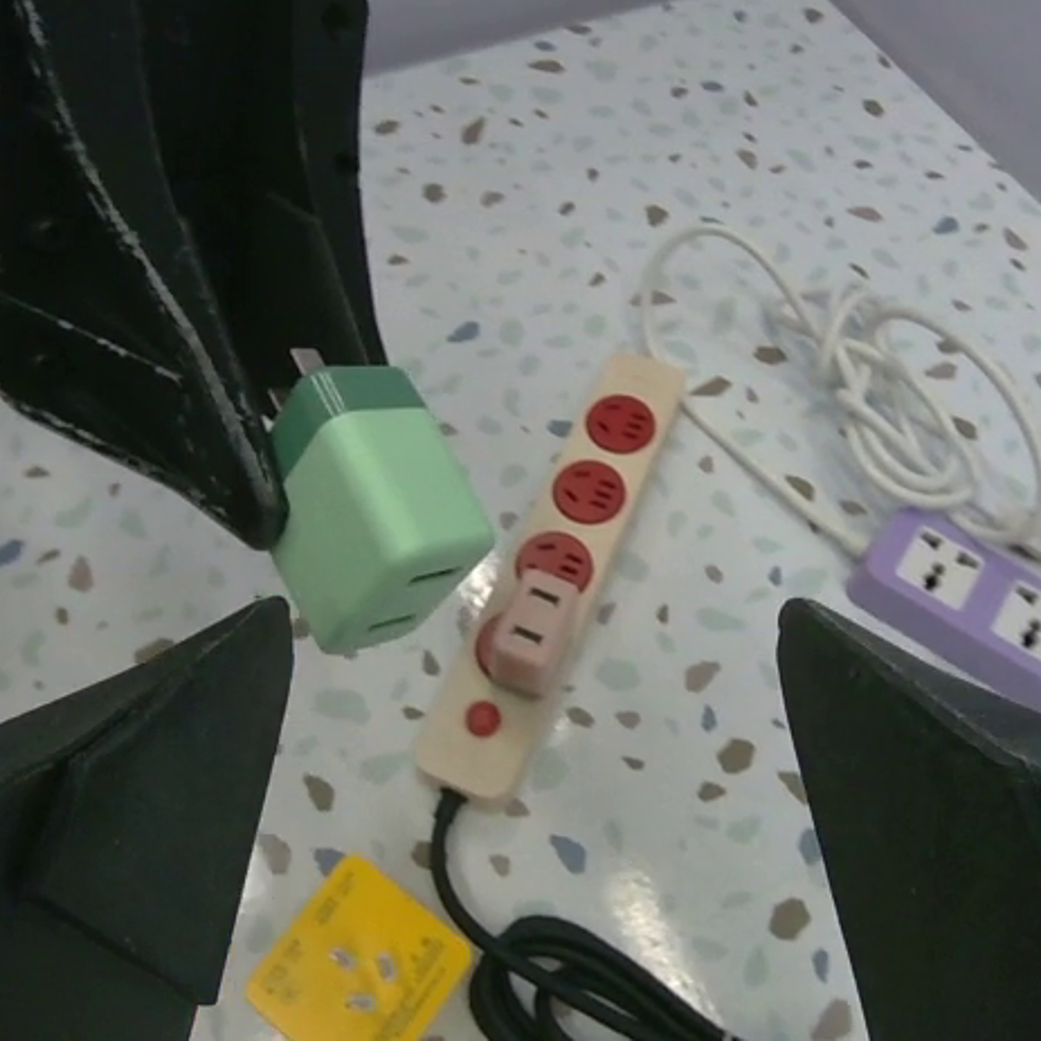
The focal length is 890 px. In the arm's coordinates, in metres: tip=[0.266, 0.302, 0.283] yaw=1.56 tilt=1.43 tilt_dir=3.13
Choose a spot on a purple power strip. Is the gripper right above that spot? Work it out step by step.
Purple power strip: pixel (945, 590)
Going straight down, the gripper lands at: (516, 882)
Error right in the image ≈ 0.199 m
Error up in the image ≈ 0.125 m
Image right, in the arm's axes = (cos(yaw), sin(yaw)) = (cos(1.56), sin(1.56)) = (0.011, 1.000)
Image up, in the arm's axes = (-sin(yaw), cos(yaw)) = (-1.000, 0.011)
Move = error right * image right + error up * image up = 0.199 * (0.011, 1.000) + 0.125 * (-1.000, 0.011) = (-0.123, 0.200) m
Goal = tip + move = (0.266, 0.302) + (-0.123, 0.200) = (0.143, 0.502) m
Distance to move = sqrt((-0.123)^2 + 0.200^2) = 0.235 m
Lined up (within 0.02 m)? 0.235 >= 0.02, so no
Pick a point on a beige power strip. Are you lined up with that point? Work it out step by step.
Beige power strip: pixel (482, 736)
Going straight down, the gripper lands at: (516, 882)
Error right in the image ≈ -0.017 m
Error up in the image ≈ 0.054 m
Image right, in the arm's axes = (cos(yaw), sin(yaw)) = (cos(1.56), sin(1.56)) = (0.011, 1.000)
Image up, in the arm's axes = (-sin(yaw), cos(yaw)) = (-1.000, 0.011)
Move = error right * image right + error up * image up = -0.017 * (0.011, 1.000) + 0.054 * (-1.000, 0.011) = (-0.054, -0.016) m
Goal = tip + move = (0.266, 0.302) + (-0.054, -0.016) = (0.212, 0.286) m
Distance to move = sqrt((-0.054)^2 + (-0.016)^2) = 0.056 m
Lined up (within 0.02 m)? 0.056 >= 0.02, so no
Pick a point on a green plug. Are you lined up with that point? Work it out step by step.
Green plug: pixel (385, 529)
Going straight down, the gripper lands at: (516, 882)
Error right in the image ≈ -0.026 m
Error up in the image ≈ 0.017 m
Image right, in the arm's axes = (cos(yaw), sin(yaw)) = (cos(1.56), sin(1.56)) = (0.011, 1.000)
Image up, in the arm's axes = (-sin(yaw), cos(yaw)) = (-1.000, 0.011)
Move = error right * image right + error up * image up = -0.026 * (0.011, 1.000) + 0.017 * (-1.000, 0.011) = (-0.017, -0.026) m
Goal = tip + move = (0.266, 0.302) + (-0.017, -0.026) = (0.249, 0.276) m
Distance to move = sqrt((-0.017)^2 + (-0.026)^2) = 0.031 m
Lined up (within 0.02 m)? 0.031 >= 0.02, so no
